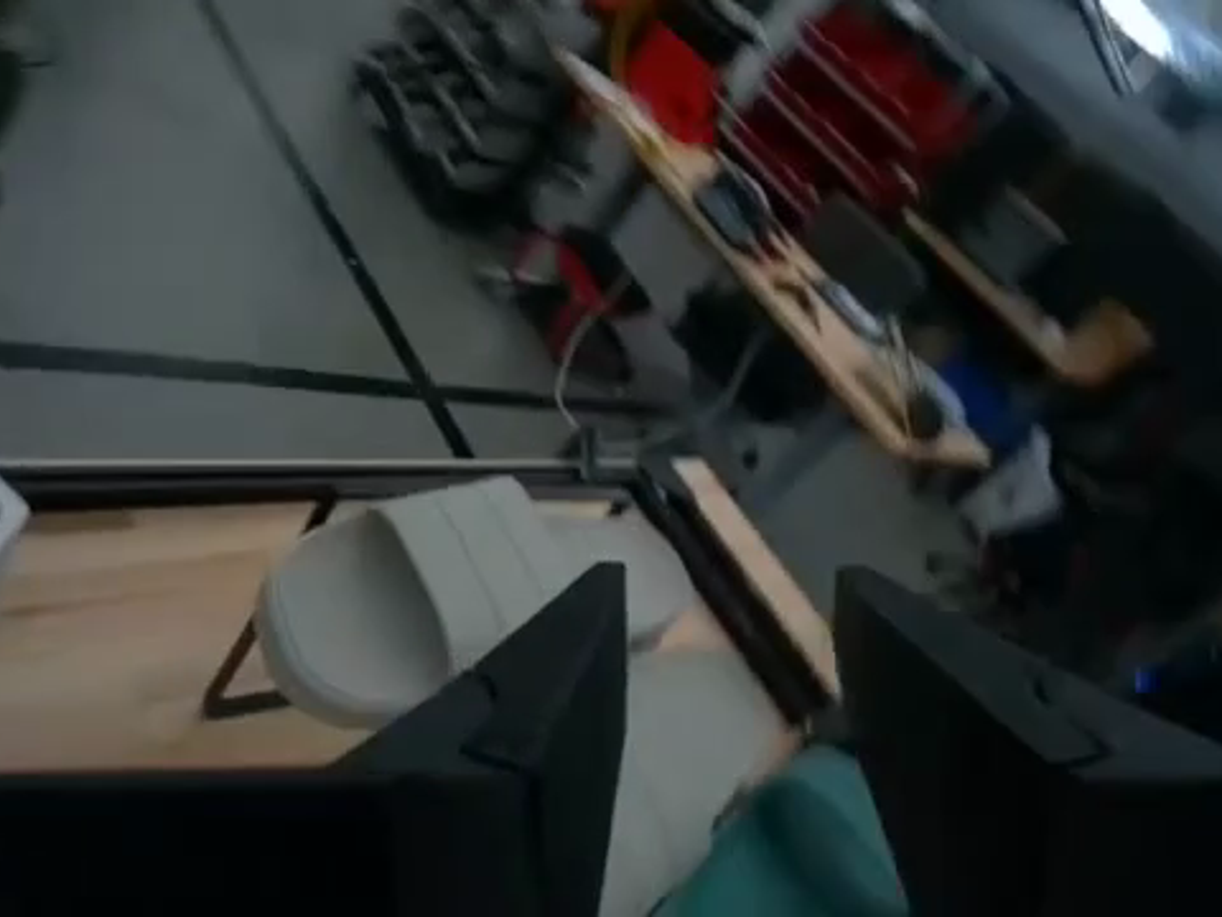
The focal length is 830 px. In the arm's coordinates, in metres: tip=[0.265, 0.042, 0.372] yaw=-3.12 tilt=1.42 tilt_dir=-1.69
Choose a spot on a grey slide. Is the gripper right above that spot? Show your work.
Grey slide: pixel (436, 599)
Where the gripper would land: below the picture
Error right in the picture ≈ 0.026 m
Error up in the picture ≈ 0.178 m
Picture right, in the arm's axes = (cos(yaw), sin(yaw)) = (cos(-3.12), sin(-3.12)) = (-1.000, -0.022)
Picture up, in the arm's axes = (-sin(yaw), cos(yaw)) = (0.022, -1.000)
Move = error right × picture right + error up × picture up = 0.026 × (-1.000, -0.022) + 0.178 × (0.022, -1.000) = (-0.022, -0.179) m
Target = tip + move = (0.265, 0.042) + (-0.022, -0.179) = (0.243, -0.137) m
Distance to move = √((-0.022)² + (-0.179)²) = 0.180 m
Lined up (within 0.02 m)? 0.180 ≥ 0.02, so no
